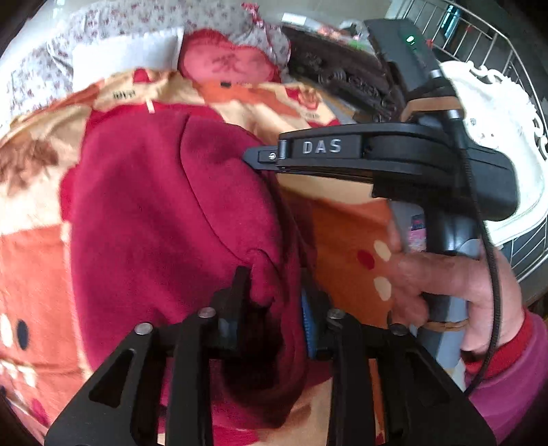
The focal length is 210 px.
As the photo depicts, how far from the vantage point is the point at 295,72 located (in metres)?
1.01

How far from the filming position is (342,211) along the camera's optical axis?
0.979 feet

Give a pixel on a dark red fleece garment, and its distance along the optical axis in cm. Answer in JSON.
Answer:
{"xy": [164, 206], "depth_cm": 13.3}

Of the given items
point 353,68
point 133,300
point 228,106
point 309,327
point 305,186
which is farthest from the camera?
point 353,68

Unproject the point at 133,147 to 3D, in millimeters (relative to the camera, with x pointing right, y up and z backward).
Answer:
(-114, 65, -140)

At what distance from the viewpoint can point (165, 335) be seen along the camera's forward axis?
69 mm

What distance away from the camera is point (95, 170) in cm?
12.6

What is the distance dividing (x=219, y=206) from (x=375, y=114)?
96.2 cm

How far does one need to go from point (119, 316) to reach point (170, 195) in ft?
0.29

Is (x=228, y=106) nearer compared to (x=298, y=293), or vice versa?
(x=298, y=293)

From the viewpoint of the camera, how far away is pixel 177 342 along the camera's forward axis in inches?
2.37

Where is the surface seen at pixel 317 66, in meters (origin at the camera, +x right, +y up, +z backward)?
(0.250, 0.850, -0.880)

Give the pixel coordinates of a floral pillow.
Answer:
[103, 27]

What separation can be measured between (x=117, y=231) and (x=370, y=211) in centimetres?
34.6

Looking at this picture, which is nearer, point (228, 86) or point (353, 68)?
point (228, 86)

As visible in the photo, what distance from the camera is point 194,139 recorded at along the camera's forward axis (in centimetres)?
14.4

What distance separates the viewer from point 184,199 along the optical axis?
13.3 cm

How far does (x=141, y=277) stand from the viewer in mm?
107

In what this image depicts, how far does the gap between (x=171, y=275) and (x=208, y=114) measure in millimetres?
335
